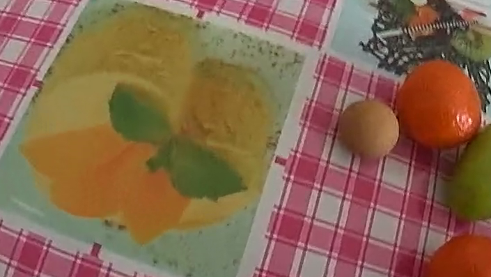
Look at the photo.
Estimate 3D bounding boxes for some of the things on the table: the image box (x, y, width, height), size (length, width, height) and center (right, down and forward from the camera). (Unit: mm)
brown round fruit: [338, 99, 62, 60], [24, 21, 20], [50, -2, 175] mm

